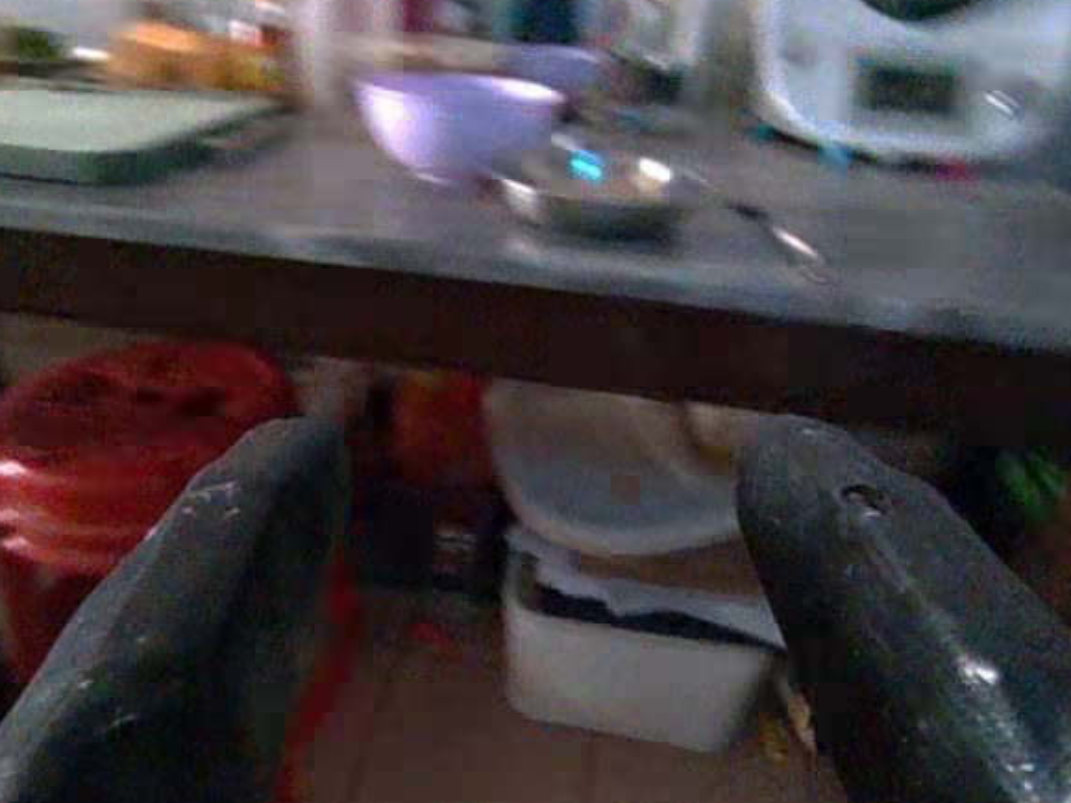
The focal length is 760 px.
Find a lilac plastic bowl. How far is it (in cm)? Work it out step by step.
Location: (452, 128)
Edge pixels: (369, 127), (552, 127)
Size in pixels = 552 − 369 = 183 px
Actual size ≈ 12.3 cm
Depth = focal length × actual size / size in pixels = 760 × 12.3 / 183 = 51.1 cm
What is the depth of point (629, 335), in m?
0.428
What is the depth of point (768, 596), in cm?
9.2
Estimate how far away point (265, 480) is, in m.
0.075
